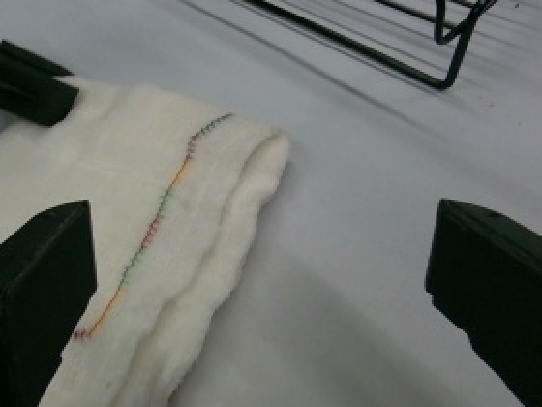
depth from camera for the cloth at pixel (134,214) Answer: I'd estimate 160 mm.
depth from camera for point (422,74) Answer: I'd estimate 212 mm.
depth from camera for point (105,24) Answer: I'd estimate 269 mm.
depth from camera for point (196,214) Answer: I'd estimate 164 mm.
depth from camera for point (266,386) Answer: I'd estimate 136 mm.
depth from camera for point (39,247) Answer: I'd estimate 70 mm.
